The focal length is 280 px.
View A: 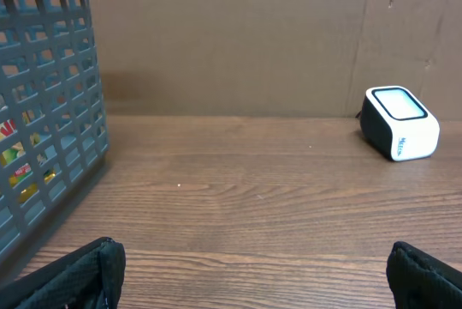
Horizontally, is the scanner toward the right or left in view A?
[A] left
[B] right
[B]
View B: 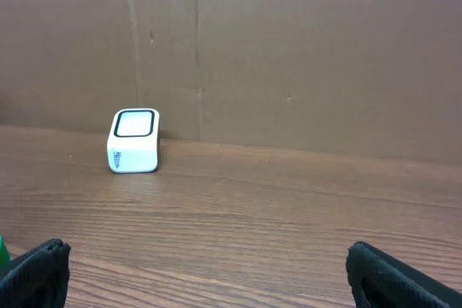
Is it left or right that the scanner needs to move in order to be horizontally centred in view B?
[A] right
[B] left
[A]
